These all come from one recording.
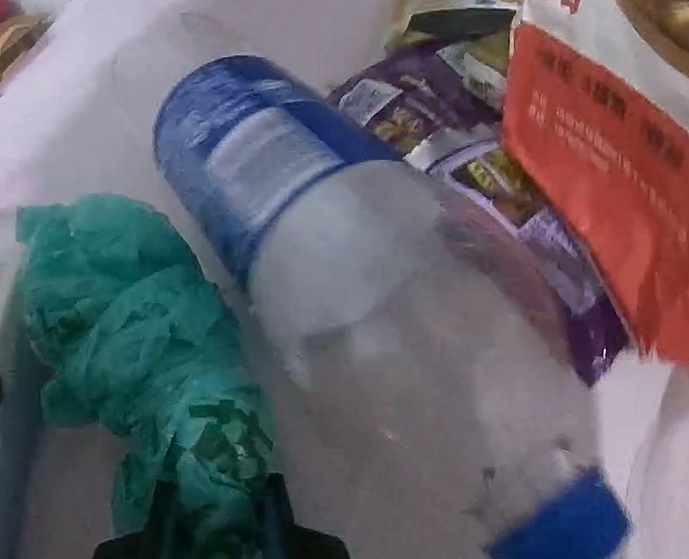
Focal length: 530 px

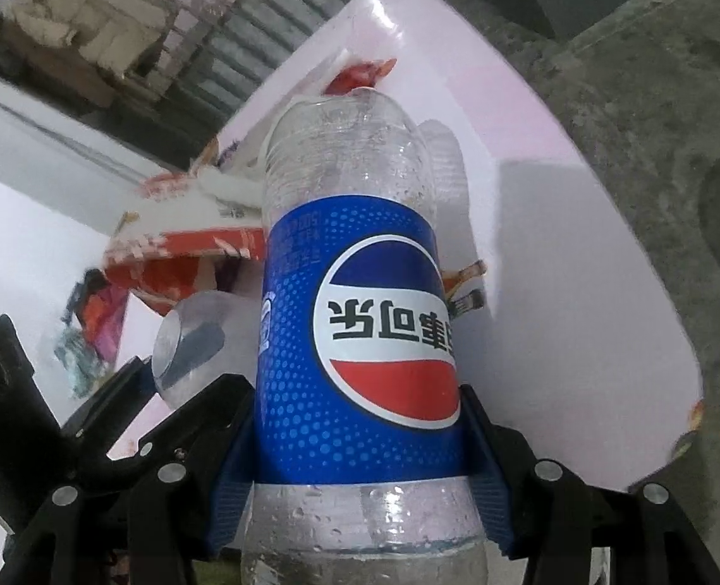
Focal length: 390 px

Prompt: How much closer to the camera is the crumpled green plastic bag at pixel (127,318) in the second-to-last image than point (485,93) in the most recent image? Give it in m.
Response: 0.046m

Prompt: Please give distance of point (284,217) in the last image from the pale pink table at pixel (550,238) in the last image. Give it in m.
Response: 0.091m

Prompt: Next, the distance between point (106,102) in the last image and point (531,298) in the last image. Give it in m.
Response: 1.983m

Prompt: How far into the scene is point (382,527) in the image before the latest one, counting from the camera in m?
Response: 0.133m

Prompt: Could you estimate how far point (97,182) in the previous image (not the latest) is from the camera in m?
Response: 0.239m

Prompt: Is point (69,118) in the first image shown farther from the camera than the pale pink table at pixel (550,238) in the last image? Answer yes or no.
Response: yes

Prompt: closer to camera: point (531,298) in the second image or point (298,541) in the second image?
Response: point (298,541) in the second image

